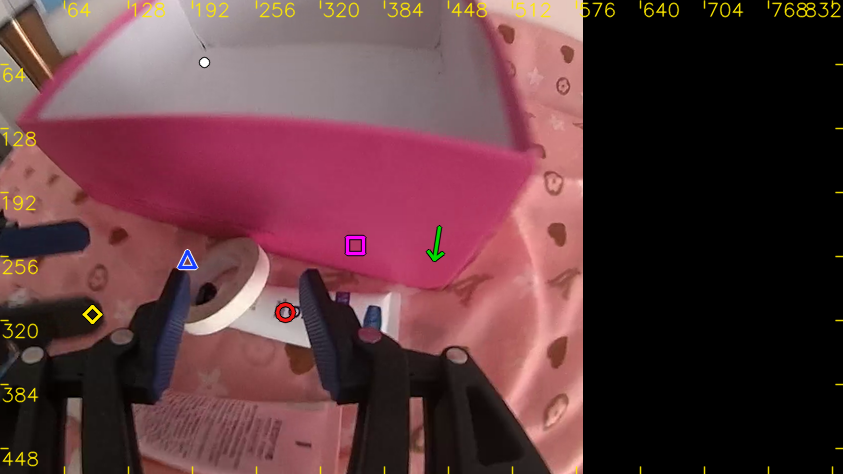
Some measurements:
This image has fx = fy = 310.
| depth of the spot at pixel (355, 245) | 0.136 m |
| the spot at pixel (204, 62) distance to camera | 0.302 m |
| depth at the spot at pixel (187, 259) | 0.188 m |
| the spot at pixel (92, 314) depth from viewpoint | 0.098 m |
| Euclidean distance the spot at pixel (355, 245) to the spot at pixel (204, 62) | 0.290 m |
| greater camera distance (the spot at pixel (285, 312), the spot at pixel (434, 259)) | the spot at pixel (285, 312) |
